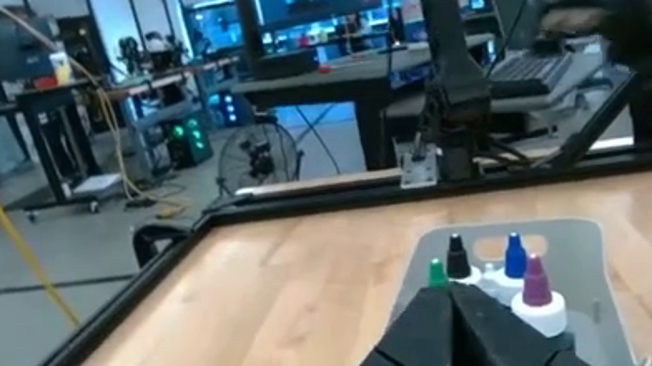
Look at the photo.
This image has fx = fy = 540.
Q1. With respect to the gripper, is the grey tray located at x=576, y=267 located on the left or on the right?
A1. right

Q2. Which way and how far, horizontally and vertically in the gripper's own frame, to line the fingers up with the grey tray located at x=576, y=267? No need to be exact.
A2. 13 centimetres right / 13 centimetres down

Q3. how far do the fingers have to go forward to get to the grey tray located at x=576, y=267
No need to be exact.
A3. 28 centimetres

